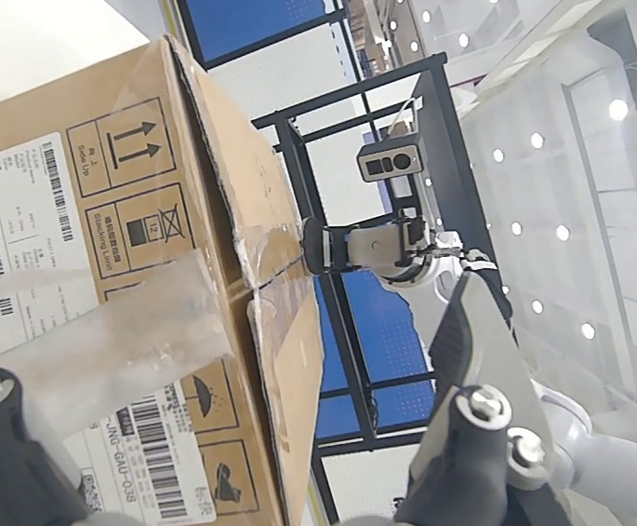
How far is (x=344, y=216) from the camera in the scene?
3186mm

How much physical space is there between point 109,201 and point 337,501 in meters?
3.607

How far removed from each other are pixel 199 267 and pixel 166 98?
0.075m

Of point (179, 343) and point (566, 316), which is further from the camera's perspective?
point (566, 316)

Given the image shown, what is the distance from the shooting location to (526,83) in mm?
5720

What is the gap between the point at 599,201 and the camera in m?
5.106

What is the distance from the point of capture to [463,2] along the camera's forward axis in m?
5.574

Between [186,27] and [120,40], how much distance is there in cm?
303.9

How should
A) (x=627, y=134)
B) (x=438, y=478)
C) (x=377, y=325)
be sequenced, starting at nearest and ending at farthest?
(x=438, y=478) → (x=377, y=325) → (x=627, y=134)

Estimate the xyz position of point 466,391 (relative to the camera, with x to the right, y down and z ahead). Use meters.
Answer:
(0.028, 0.025, 0.091)

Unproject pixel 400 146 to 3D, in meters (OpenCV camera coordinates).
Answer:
(0.083, -0.120, 0.476)

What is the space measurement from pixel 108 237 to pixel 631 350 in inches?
243.73

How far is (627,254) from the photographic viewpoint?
16.659 ft

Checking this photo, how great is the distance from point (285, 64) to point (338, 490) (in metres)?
3.071

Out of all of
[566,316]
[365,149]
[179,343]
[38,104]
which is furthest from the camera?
[566,316]

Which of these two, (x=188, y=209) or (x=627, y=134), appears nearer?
(x=188, y=209)

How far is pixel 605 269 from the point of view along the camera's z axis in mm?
5208

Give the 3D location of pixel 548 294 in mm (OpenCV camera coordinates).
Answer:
(2801, 388, 5927)

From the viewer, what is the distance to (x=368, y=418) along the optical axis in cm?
102.8

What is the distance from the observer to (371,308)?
3209 millimetres

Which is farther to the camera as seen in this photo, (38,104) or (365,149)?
(365,149)

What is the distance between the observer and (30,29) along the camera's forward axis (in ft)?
1.117

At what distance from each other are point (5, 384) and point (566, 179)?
611.3cm
